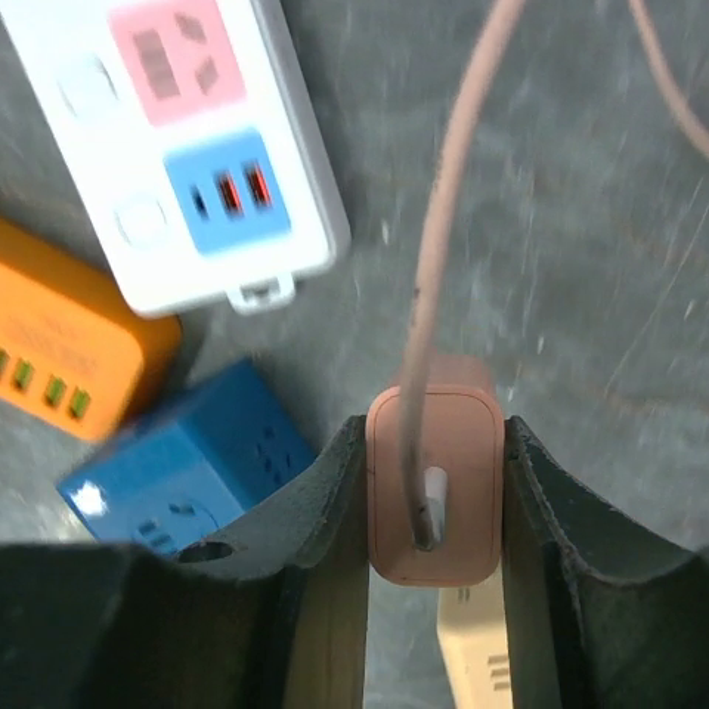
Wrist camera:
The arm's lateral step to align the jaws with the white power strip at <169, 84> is 8.4 cm to the left.
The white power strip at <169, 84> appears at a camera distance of 19.5 cm.
